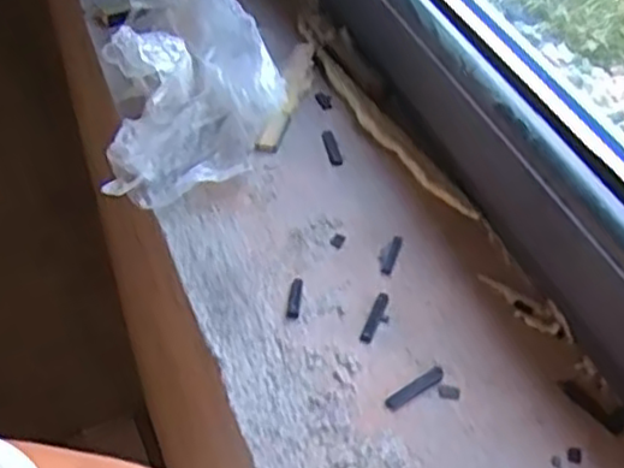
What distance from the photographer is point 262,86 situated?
0.638m

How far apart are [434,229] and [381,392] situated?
150 millimetres

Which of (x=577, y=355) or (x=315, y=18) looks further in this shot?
(x=315, y=18)

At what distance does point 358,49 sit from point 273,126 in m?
0.154

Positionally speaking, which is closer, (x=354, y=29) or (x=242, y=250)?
(x=242, y=250)

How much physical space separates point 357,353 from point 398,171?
180 mm

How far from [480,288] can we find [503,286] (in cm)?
1.6

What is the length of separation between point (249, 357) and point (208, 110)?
22.4 centimetres

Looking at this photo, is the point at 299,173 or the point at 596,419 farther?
the point at 299,173

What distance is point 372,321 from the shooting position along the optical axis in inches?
22.14

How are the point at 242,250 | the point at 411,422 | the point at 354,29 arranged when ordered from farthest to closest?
the point at 354,29 → the point at 242,250 → the point at 411,422

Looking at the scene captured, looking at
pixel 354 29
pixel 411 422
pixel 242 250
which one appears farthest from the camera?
pixel 354 29

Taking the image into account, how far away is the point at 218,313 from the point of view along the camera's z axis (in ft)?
1.877

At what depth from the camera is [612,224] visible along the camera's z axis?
474 millimetres

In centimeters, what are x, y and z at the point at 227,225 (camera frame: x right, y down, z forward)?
(-6.6, -0.7, 63.1)

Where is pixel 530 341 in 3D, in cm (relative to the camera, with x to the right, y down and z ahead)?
(14.7, 7.2, 55.5)

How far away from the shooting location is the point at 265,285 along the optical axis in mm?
582

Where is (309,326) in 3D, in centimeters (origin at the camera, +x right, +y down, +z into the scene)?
(-0.2, 6.4, 56.2)

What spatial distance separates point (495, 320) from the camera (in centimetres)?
57.0

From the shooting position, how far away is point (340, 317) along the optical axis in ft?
1.864

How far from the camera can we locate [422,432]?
1.677ft

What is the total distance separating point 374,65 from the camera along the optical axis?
0.766 meters

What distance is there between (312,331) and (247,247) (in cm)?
9.3
